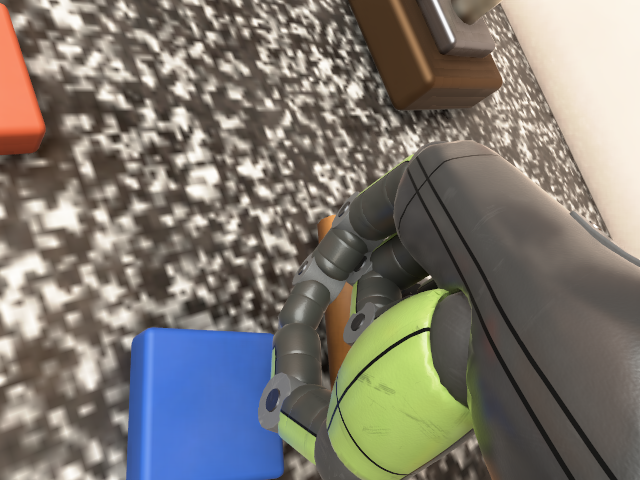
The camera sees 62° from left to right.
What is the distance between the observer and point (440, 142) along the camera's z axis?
142mm

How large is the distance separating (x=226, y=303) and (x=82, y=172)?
2.95 inches

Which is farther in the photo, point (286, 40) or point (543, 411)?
point (286, 40)

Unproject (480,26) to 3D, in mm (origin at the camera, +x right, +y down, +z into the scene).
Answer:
(104, -138, 341)

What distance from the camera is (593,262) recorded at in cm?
8.7

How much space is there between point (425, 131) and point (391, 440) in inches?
10.77

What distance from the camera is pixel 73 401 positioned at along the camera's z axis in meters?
0.172

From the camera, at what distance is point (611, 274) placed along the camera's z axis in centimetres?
8.3

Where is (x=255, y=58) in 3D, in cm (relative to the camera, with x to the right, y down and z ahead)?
(-3.4, -9.5, 27.7)

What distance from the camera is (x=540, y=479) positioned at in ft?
0.236

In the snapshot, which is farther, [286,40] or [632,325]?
[286,40]

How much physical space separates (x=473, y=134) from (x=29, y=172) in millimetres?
296

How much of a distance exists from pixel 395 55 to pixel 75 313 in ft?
0.776

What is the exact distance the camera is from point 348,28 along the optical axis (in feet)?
1.105

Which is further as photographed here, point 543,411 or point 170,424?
point 170,424

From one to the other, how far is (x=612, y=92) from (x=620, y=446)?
45.4 centimetres

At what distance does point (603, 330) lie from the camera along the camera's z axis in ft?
0.242

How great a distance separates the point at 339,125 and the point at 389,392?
21.9cm

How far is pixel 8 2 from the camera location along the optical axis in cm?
20.6

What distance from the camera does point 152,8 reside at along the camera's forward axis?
24.7 centimetres

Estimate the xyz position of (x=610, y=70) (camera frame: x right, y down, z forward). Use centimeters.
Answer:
(24.2, -14.1, 44.0)

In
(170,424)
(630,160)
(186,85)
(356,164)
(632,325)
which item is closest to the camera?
(632,325)

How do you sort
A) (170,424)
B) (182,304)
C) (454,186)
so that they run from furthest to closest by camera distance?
(182,304)
(170,424)
(454,186)
